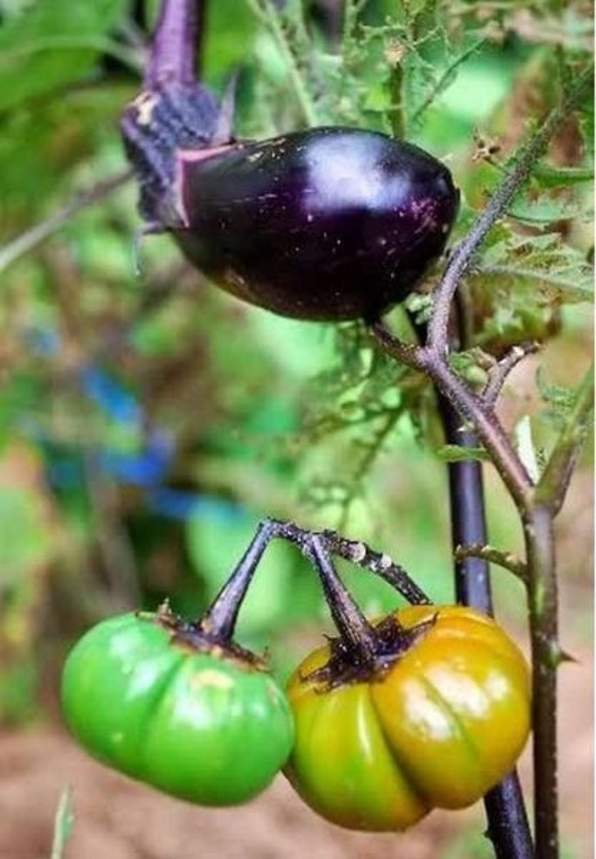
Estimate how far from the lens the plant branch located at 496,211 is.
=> 65.7 cm.
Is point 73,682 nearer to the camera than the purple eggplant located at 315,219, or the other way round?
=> Point 73,682.
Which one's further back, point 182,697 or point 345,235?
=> Point 345,235.
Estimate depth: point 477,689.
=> 57.2 cm.
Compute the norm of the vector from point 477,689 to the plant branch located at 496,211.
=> 14.7 cm.
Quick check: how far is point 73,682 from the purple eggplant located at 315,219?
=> 16.0 cm.
